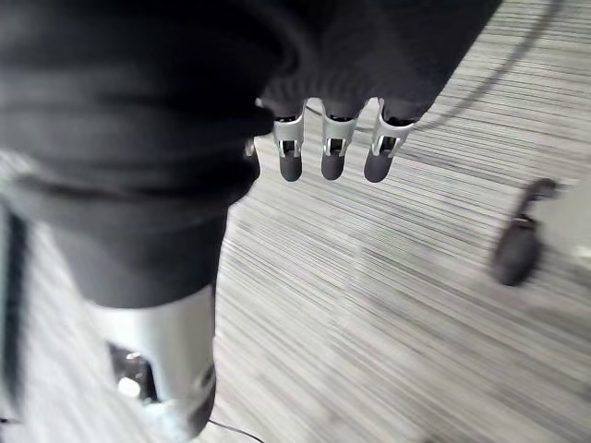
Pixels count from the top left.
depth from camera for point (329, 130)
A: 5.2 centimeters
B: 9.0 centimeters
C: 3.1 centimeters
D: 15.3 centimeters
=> D
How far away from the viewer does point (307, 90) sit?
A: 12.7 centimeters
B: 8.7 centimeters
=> B
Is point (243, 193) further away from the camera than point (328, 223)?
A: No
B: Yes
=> A
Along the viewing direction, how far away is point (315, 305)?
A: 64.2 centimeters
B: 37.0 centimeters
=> A
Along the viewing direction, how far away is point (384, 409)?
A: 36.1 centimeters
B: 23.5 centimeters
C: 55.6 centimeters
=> C
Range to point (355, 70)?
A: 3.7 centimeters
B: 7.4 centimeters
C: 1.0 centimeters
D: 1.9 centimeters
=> B
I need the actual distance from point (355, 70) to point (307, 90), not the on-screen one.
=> 1.8 centimeters
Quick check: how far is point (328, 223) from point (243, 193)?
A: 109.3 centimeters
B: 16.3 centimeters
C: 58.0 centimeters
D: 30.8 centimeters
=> C
